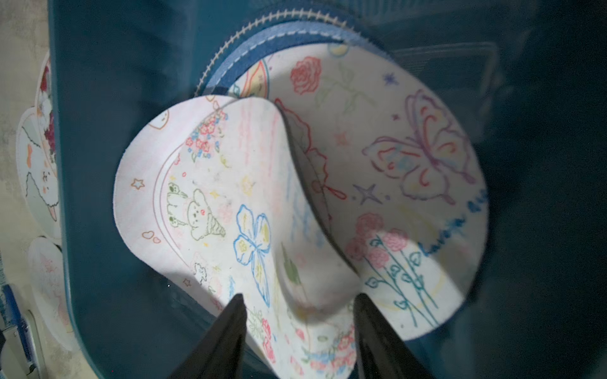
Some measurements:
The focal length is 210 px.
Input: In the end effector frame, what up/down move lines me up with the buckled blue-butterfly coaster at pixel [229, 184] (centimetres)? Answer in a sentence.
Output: Looking through the wrist camera, the vertical separation between the gripper's forward line and the buckled blue-butterfly coaster at pixel [229, 184] is 2.2 cm up.
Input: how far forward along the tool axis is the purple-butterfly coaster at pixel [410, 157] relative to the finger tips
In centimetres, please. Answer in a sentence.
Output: Looking down the gripper's axis, the fingertips are behind the purple-butterfly coaster at pixel [410, 157] by 4.4 cm.
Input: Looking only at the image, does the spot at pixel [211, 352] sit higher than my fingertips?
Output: No.
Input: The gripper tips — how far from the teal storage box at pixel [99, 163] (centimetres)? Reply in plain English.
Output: Distance from the fingertips to the teal storage box at pixel [99, 163]: 16.8 cm.
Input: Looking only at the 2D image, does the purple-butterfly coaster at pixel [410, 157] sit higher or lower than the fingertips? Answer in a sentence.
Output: The purple-butterfly coaster at pixel [410, 157] is higher in the 2D image.
